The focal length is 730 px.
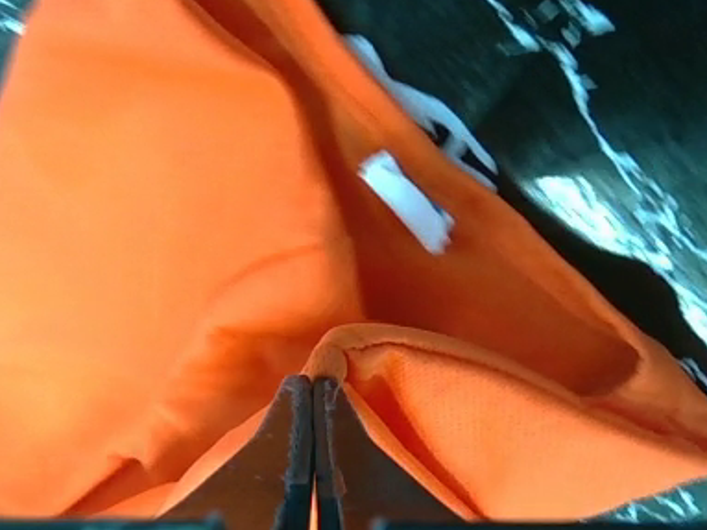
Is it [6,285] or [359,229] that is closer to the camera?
[359,229]

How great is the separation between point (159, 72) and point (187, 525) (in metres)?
0.17

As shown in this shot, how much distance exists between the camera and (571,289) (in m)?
0.17

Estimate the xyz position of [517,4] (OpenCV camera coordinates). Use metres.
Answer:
(0.033, -0.052, 0.148)

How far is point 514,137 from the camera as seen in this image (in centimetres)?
16.3

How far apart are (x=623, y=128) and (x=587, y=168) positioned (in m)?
0.01

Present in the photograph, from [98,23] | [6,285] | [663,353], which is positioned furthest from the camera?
[6,285]

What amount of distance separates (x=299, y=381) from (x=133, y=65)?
10.6cm

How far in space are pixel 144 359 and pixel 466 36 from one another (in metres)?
0.18

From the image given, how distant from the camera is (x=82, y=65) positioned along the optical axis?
0.20 metres

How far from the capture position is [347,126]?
176 millimetres

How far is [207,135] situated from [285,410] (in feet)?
0.33

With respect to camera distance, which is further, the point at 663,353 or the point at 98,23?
the point at 98,23

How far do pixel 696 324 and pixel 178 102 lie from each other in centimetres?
14.0

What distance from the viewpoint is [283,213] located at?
0.19m

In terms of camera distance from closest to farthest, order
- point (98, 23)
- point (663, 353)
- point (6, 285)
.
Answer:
point (663, 353), point (98, 23), point (6, 285)

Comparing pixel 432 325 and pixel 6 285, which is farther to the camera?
pixel 6 285

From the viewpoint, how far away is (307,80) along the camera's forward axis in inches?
6.86

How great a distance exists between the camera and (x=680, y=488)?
19.3cm

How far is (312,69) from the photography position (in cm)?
17.2

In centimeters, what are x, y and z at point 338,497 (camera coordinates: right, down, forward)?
(-0.2, 2.7, 8.3)

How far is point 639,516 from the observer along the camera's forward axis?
0.669 feet

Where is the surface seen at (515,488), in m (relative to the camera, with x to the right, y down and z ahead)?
(0.041, 0.057, 0.182)
